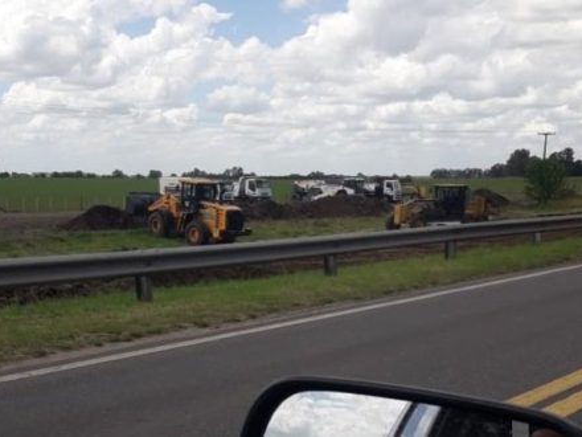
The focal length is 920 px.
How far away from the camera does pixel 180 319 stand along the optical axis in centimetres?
1091

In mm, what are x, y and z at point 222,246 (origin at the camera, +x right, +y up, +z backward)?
(-1019, -425, -13815)

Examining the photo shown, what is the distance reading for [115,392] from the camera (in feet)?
24.0

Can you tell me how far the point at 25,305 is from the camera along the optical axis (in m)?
12.8

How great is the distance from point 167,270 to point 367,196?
44541 millimetres

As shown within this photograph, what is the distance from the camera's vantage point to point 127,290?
49.0ft

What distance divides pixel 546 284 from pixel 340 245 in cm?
353

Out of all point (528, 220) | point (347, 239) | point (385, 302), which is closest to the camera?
point (385, 302)

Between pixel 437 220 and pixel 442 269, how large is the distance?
59.8 feet

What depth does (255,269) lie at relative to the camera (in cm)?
1987

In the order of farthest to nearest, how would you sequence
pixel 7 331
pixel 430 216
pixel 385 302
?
pixel 430 216, pixel 385 302, pixel 7 331

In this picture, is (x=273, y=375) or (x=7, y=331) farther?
(x=7, y=331)

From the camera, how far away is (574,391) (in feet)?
23.8

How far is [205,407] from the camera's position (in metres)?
6.86

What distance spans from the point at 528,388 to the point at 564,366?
102 centimetres

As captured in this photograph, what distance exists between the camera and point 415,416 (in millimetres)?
2099

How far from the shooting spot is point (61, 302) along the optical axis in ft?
41.7

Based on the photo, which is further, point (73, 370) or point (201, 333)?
point (201, 333)

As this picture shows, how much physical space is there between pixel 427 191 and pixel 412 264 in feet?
119

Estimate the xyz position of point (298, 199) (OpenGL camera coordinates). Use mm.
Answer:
(482, 1271, -61254)

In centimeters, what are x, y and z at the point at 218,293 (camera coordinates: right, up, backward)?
(-103, -107, -1317)

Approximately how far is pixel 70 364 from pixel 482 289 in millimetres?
7622

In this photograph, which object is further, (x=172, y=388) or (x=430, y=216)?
(x=430, y=216)
